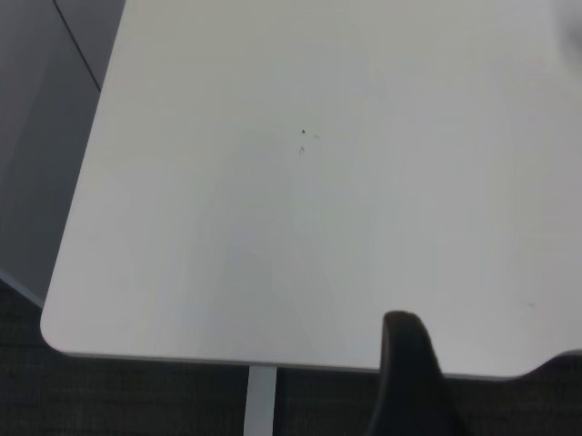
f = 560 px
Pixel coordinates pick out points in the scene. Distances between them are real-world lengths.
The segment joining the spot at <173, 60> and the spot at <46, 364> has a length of 106 cm.
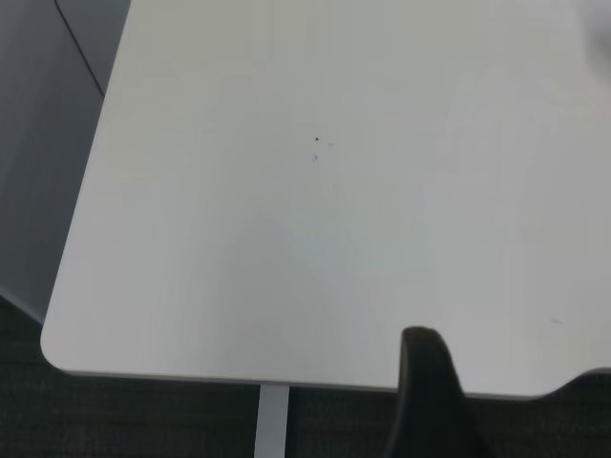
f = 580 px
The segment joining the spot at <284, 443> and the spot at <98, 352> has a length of 87 cm.
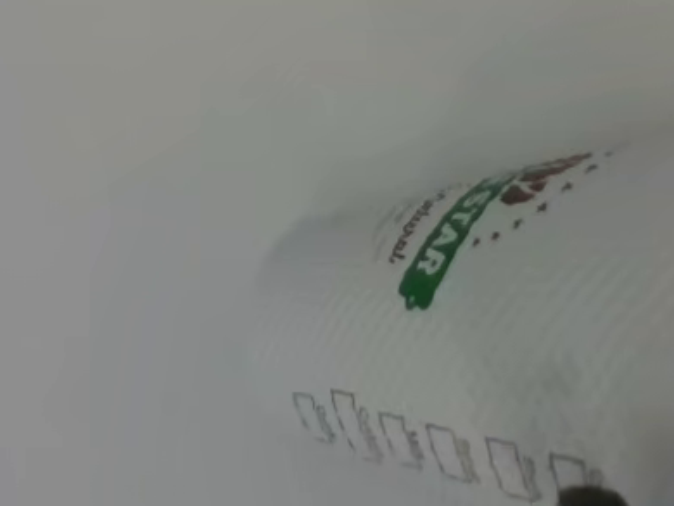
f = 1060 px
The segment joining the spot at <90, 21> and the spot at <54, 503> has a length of 16 cm.
